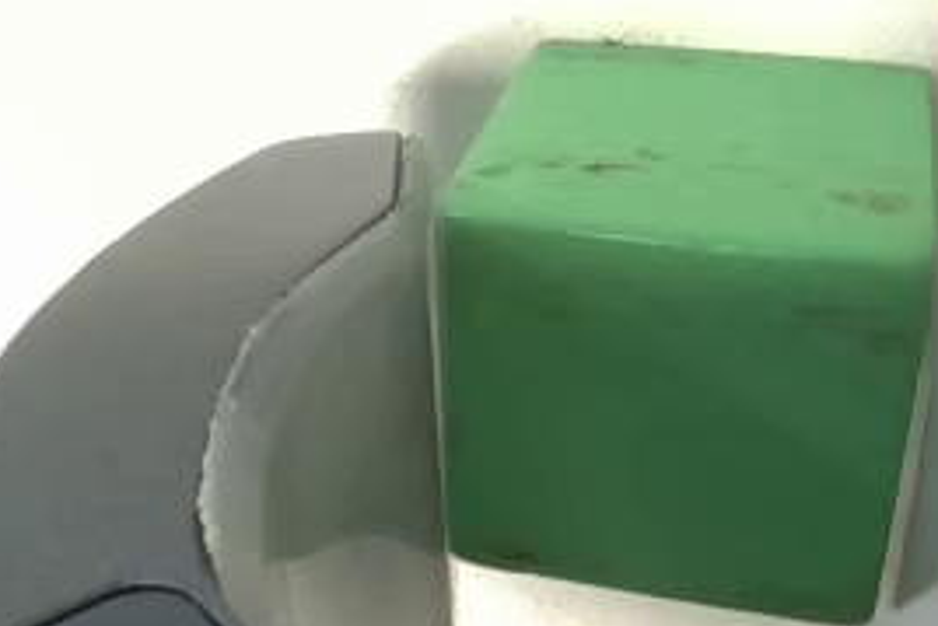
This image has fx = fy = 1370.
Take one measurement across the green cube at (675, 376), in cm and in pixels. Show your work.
Physical size ≈ 5.3 cm
Edge pixels: (658, 593), (701, 52)
Size in the image = sqrt((701 - 658)^2 + (593 - 52)^2) = 543 px
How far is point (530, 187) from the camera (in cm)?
11.5
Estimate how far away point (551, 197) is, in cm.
11.3
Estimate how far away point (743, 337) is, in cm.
10.9
